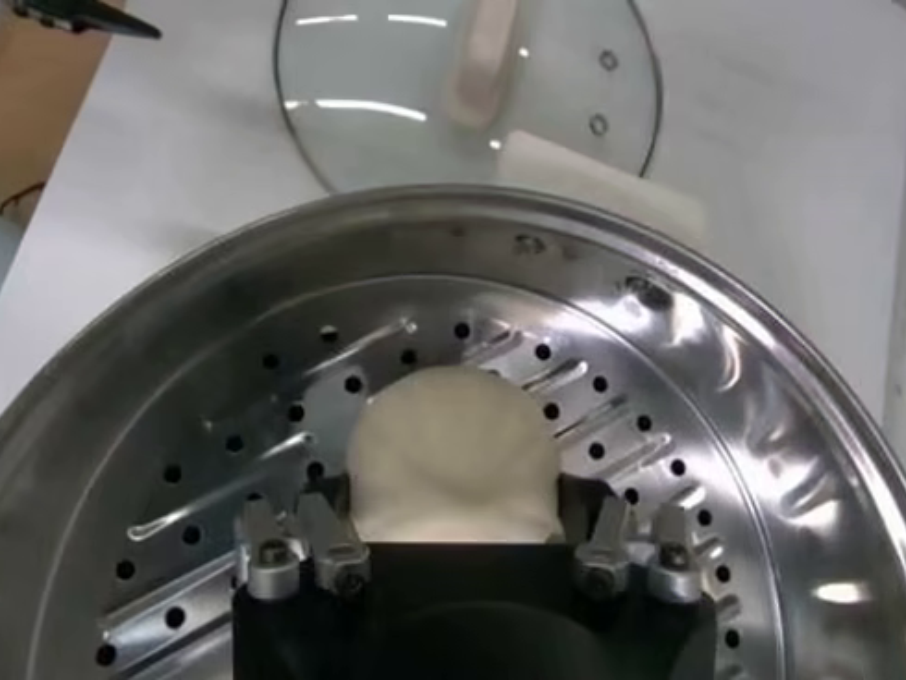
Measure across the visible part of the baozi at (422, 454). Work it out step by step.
True span ≈ 7.8 cm
Endpoints: (348, 454), (559, 454)
Apparent span = 559 - 348 = 211 px
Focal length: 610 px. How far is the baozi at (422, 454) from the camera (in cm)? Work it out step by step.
Distance = focal length * true span / apparent span = 610 * 7.8 / 211 = 22.5 cm
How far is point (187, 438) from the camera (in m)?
0.226
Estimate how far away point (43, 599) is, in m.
0.199
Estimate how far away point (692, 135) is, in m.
0.459
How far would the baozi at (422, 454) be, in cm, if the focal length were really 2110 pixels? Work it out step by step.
Distance = focal length * true span / apparent span = 2110 * 7.8 / 211 = 78.0 cm
